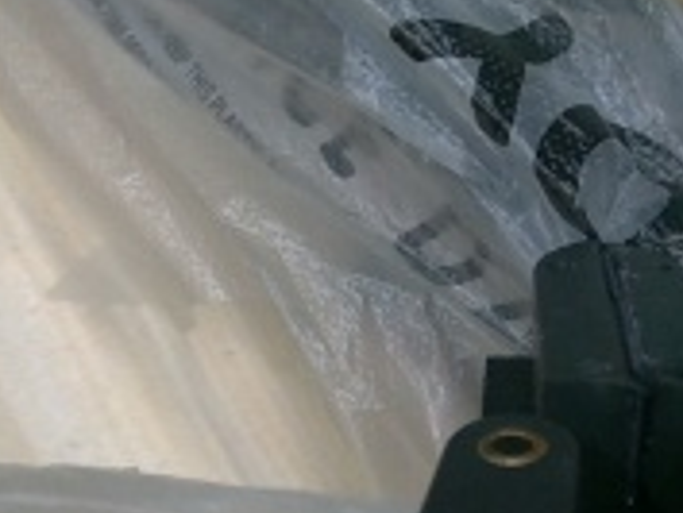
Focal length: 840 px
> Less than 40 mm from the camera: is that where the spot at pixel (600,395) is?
no
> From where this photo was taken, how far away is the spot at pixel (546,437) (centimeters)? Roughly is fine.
7
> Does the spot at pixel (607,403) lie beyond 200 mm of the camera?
no
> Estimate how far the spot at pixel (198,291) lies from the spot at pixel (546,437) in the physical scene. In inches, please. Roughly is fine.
5
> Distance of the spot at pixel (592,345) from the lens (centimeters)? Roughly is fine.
8
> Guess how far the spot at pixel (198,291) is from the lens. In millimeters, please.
184
